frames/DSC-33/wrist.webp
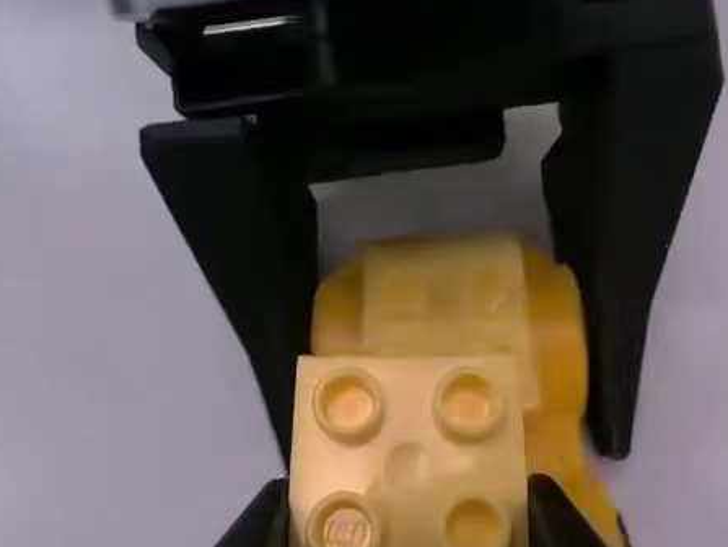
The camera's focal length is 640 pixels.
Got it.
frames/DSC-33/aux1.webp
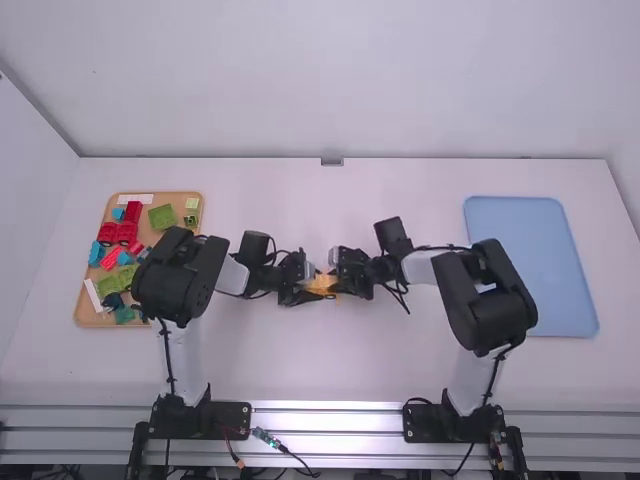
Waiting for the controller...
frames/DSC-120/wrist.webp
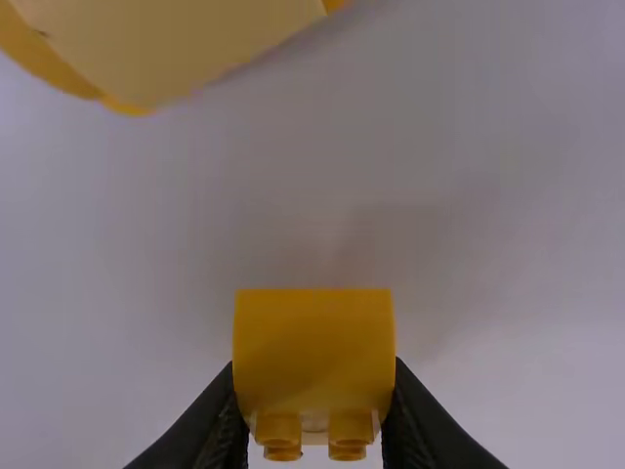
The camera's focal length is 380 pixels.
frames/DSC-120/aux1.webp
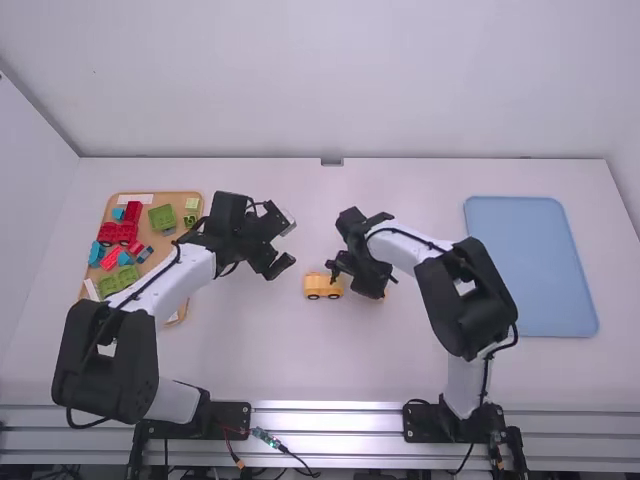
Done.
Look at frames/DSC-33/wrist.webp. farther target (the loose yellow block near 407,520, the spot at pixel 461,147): the spot at pixel 461,147
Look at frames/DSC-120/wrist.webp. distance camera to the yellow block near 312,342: 3.0 inches
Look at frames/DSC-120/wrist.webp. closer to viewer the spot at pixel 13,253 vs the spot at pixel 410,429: the spot at pixel 410,429
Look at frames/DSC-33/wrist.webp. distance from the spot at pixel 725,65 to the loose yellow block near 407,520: 7.2 inches
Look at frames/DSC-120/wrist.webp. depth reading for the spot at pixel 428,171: 3.7 inches
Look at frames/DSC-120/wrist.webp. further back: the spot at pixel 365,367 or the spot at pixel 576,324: the spot at pixel 576,324
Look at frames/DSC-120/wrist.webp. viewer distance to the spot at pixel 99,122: 3.4 inches
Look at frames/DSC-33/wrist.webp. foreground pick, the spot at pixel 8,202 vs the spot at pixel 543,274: the spot at pixel 543,274
